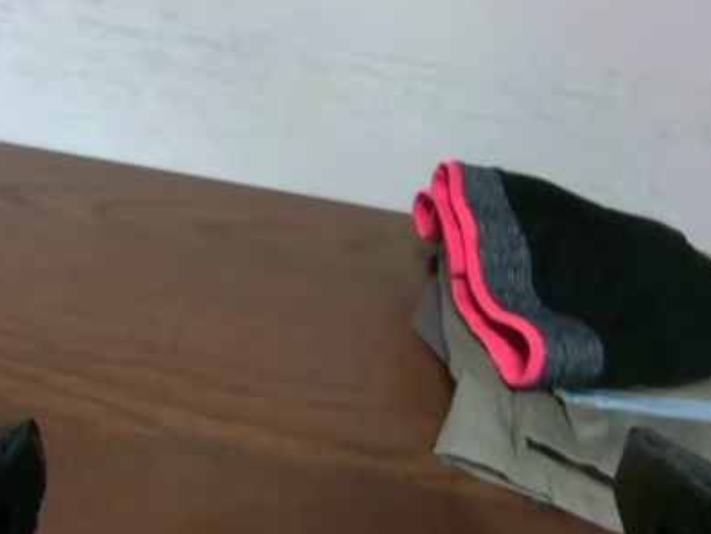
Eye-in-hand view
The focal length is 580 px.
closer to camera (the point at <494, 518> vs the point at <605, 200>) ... the point at <494, 518>
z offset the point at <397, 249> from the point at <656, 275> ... 0.138 m
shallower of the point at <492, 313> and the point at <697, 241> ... the point at <492, 313>
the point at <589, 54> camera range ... 0.538 m
